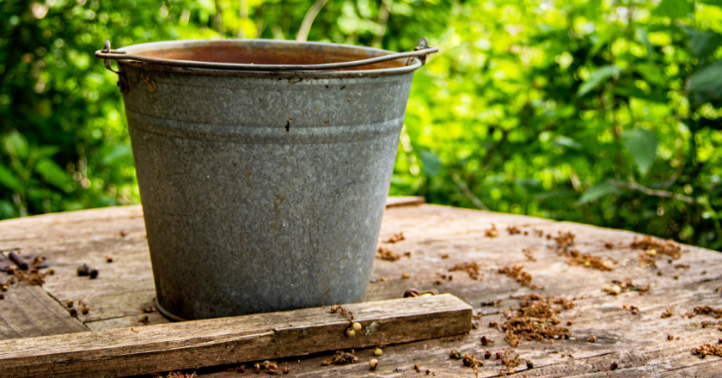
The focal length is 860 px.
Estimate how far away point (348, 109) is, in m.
0.764
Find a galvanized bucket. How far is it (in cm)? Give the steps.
Location: (261, 167)
Opposite edges: (204, 317), (310, 44)
Span in the image = sqrt((310 - 204)^2 + (317 - 44)^2) = 293 px
True span: about 26.8 cm
Depth = focal length * true span / span in the image = 860 * 26.8 / 293 = 78.7 cm
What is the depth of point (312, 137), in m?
0.759
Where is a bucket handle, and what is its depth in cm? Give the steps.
Location: (175, 63)
Opposite edges: (95, 55), (436, 50)
Span in the image = sqrt((436 - 95)^2 + (55 - 50)^2) = 341 px
True span: about 30.9 cm
Depth = focal length * true span / span in the image = 860 * 30.9 / 341 = 77.9 cm
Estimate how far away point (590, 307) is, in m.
0.877
